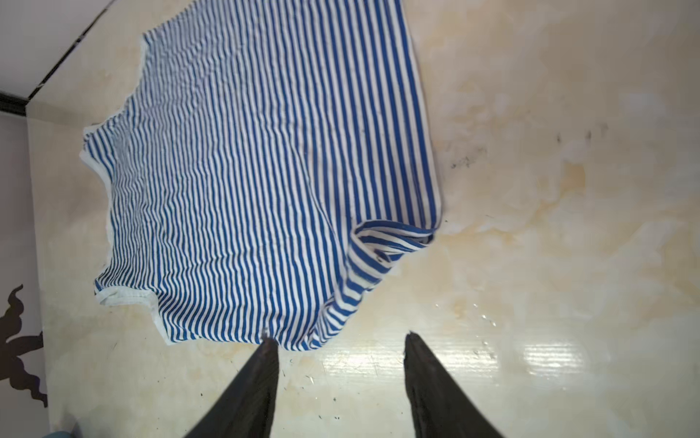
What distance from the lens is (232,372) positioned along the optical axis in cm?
29.2

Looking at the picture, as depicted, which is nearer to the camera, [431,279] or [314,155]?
[431,279]

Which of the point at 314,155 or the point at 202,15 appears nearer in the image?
the point at 314,155

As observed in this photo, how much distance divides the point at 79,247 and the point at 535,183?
0.70 metres

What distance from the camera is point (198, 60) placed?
0.33m

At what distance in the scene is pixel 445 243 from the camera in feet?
0.65

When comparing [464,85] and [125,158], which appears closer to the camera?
[464,85]

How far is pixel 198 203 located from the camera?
1.059 ft

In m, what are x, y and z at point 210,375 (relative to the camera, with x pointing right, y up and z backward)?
(-0.163, -0.196, -0.308)

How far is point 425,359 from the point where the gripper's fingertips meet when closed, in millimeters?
33

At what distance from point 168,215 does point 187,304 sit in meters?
0.12

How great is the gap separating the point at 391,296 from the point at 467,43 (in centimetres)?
20.2

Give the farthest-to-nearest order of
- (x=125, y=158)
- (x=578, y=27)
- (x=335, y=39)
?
(x=125, y=158), (x=335, y=39), (x=578, y=27)

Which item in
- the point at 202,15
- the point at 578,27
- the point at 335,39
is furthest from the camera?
the point at 202,15

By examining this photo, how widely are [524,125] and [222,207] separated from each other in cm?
31.0

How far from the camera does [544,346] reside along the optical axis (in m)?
0.17

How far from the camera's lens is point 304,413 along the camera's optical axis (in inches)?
9.80

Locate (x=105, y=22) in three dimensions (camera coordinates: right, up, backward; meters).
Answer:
(-0.425, 0.315, -0.442)

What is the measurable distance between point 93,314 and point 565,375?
657 mm

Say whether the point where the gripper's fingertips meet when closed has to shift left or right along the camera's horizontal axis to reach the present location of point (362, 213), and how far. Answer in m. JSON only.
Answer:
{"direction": "right", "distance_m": 0.021}

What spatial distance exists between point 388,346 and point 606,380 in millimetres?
141

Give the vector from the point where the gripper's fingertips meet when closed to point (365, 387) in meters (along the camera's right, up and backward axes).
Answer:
(0.024, -0.101, -0.128)

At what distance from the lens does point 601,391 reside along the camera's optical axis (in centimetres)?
15.7

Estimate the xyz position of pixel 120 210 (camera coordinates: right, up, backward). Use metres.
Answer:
(-0.364, -0.003, -0.405)

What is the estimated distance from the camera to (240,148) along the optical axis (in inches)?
11.48

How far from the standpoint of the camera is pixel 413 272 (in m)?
0.21

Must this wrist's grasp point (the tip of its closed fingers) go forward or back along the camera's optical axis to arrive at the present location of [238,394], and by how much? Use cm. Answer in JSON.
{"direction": "back", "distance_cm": 2.8}
